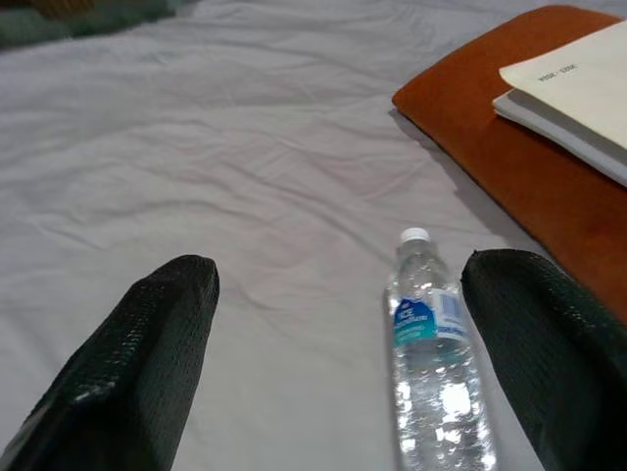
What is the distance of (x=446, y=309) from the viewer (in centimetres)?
30.1

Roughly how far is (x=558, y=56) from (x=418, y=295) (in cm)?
25.6

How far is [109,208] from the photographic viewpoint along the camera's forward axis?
0.47 m

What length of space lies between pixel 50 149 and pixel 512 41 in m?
0.61

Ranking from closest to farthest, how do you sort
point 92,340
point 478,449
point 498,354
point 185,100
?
point 92,340
point 498,354
point 478,449
point 185,100

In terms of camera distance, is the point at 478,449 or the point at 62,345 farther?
the point at 62,345

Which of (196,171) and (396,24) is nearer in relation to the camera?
(196,171)

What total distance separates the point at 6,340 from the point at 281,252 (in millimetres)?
271

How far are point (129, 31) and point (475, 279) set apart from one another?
0.86 meters

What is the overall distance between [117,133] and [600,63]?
0.57 m

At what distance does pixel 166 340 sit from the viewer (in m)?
0.07

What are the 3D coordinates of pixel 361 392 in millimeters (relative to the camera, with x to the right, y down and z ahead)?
(36, 124, 311)

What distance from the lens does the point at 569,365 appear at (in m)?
0.06

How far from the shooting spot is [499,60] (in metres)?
0.43

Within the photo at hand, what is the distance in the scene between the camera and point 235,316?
0.37m

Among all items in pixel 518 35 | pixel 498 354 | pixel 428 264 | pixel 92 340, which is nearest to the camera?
pixel 92 340

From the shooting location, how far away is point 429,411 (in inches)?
11.07

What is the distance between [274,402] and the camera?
31.5cm

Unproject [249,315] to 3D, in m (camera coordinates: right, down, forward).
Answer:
(-0.061, 0.075, 0.366)

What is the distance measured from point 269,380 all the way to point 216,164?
289 millimetres

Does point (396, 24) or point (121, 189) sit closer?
point (121, 189)

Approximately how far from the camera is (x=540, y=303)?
6.9 cm

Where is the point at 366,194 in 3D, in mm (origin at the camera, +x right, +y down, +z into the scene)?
(57, -44, 448)
